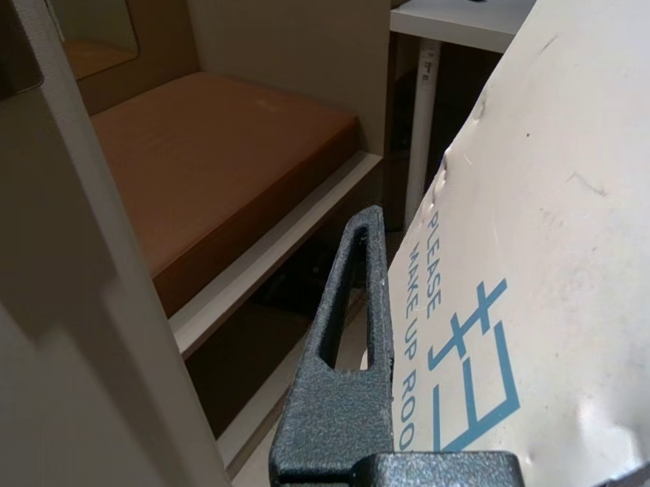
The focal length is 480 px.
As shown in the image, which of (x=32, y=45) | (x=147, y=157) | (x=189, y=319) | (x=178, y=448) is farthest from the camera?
(x=147, y=157)

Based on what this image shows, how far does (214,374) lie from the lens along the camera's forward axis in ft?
3.398

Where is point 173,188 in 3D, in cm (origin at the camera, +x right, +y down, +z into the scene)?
(-23.6, -8.6, 77.9)

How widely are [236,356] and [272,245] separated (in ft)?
1.208

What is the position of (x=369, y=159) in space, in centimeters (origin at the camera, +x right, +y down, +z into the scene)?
(9.7, -18.1, 102.6)

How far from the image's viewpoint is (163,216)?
28.63 inches

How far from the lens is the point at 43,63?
0.976 ft

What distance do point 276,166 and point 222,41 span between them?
1.417ft

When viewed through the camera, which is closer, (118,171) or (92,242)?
(92,242)

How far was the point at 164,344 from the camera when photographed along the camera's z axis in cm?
47.6

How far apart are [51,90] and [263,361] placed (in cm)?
83.5

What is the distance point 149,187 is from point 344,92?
0.439m

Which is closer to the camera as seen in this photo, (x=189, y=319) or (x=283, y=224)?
(x=189, y=319)

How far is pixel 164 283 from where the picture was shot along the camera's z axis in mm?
665

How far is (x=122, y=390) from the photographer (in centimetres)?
44.5

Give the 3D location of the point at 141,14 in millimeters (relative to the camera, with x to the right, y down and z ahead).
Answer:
(-369, -465, 1003)

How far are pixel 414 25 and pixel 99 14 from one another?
65.2 centimetres

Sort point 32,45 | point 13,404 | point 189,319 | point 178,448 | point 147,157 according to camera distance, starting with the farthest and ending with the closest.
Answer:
point 147,157 → point 189,319 → point 178,448 → point 13,404 → point 32,45

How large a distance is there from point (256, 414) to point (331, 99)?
666mm

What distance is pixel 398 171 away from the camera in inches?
46.94

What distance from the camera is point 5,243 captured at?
31.3 cm

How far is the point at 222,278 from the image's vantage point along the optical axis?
758 millimetres

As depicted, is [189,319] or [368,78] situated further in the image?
[368,78]
